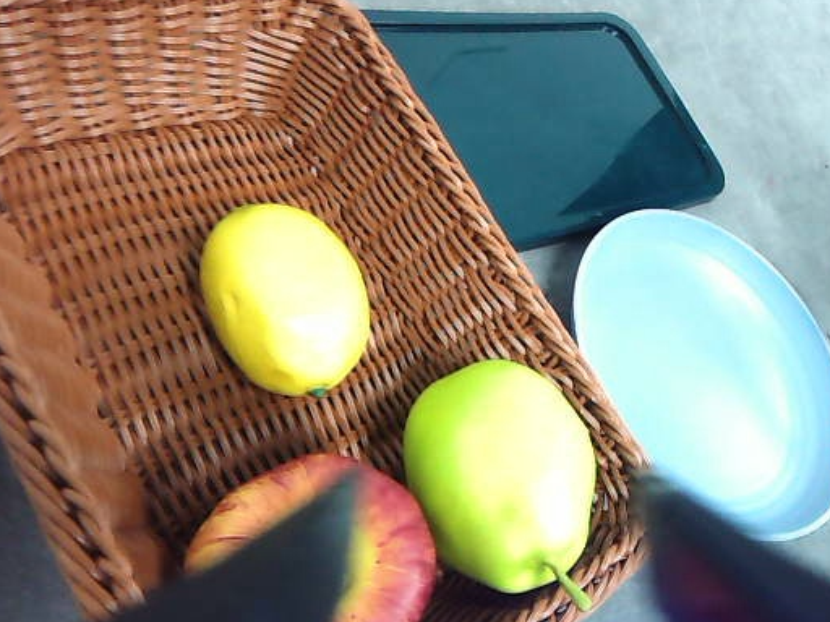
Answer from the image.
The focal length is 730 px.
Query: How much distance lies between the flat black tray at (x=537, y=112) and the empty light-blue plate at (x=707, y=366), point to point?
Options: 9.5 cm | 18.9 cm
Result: 18.9 cm
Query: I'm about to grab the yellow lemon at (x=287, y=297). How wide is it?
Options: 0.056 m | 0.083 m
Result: 0.056 m
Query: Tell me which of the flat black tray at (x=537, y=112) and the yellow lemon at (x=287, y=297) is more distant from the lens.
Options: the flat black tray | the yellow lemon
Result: the flat black tray
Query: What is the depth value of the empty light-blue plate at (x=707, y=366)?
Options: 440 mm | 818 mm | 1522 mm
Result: 440 mm
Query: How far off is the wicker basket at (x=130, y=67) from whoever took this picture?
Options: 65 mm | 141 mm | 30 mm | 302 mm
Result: 302 mm
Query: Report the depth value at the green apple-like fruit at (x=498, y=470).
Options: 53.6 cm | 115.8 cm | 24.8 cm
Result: 24.8 cm
